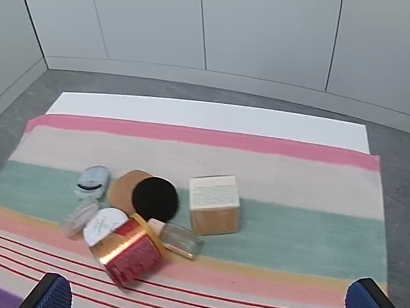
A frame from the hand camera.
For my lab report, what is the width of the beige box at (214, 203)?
Roughly 0.05 meters
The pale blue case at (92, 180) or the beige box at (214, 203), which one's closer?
The beige box
